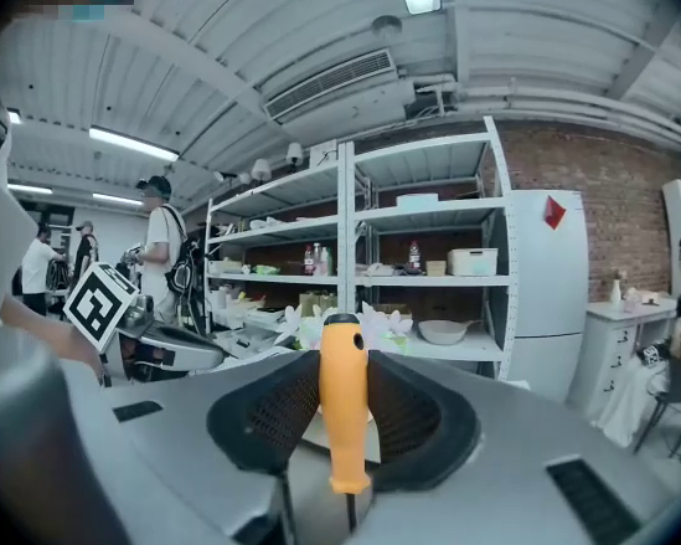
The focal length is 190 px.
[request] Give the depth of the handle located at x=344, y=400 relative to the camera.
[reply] Approx. 0.10 meters.
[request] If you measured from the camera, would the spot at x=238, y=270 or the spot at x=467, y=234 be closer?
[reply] The spot at x=467, y=234.
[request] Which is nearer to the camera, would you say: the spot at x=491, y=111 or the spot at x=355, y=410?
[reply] The spot at x=355, y=410.
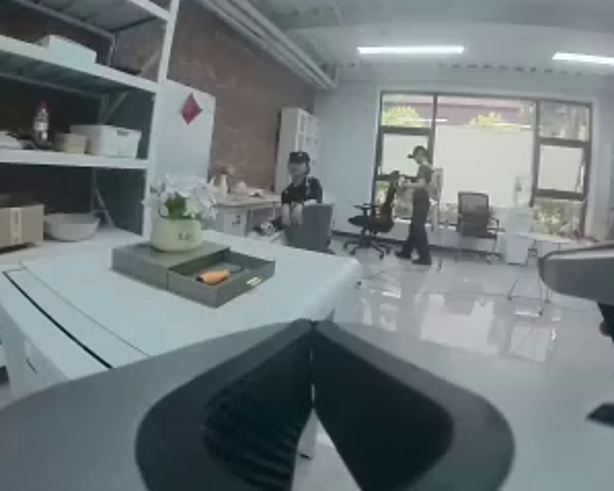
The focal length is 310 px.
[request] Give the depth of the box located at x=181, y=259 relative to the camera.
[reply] Approx. 0.67 meters.
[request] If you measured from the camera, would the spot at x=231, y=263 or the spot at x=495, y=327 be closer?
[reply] The spot at x=231, y=263.
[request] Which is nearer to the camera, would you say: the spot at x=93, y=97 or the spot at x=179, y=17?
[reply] The spot at x=93, y=97.
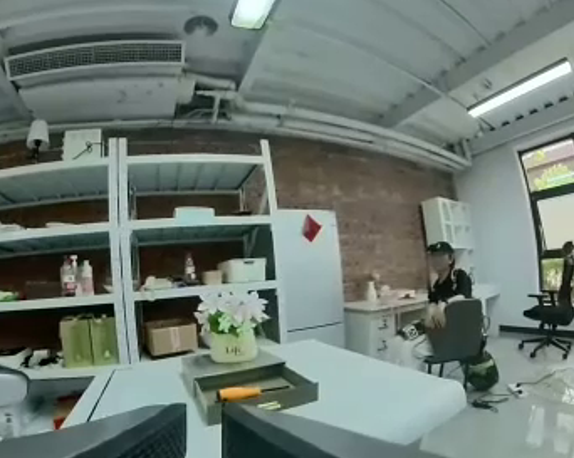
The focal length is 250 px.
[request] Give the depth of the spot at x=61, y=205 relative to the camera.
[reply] Approx. 1.54 meters.
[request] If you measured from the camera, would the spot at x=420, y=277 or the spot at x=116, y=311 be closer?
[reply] The spot at x=116, y=311.
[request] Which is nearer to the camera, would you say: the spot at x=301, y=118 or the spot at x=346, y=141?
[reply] The spot at x=301, y=118.
